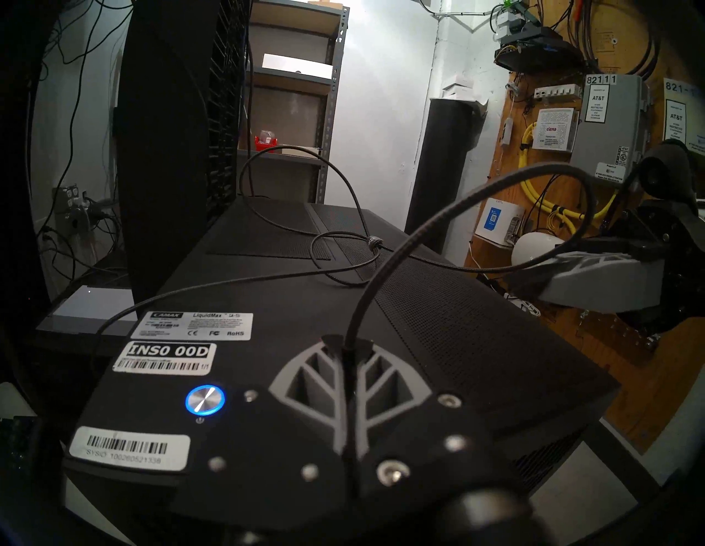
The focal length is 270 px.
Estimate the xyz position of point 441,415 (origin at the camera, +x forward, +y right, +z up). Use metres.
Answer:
(0.073, 0.026, -0.042)

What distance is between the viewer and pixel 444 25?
4.575 feet

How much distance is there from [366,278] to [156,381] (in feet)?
0.651

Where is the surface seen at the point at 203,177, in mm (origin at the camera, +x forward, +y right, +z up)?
(380, -221, 139)

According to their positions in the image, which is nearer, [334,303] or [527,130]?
[334,303]

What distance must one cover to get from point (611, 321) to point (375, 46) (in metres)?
1.798

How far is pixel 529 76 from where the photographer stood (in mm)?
1036

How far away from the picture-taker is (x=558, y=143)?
0.906 meters

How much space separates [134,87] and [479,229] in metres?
1.386

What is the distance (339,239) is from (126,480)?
0.351 meters

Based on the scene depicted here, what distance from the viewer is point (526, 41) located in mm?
806

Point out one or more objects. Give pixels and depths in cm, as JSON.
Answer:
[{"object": "blue-lit button", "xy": [205, 398], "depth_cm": 11.4}]

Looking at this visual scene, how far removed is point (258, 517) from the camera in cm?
4.5

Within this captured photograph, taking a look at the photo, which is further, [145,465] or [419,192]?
[419,192]

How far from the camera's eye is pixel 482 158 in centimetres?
144.3

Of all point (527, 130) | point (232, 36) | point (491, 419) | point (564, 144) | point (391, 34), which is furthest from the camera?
point (391, 34)

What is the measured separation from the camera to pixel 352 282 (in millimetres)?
253

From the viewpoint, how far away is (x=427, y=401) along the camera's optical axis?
0.078 meters
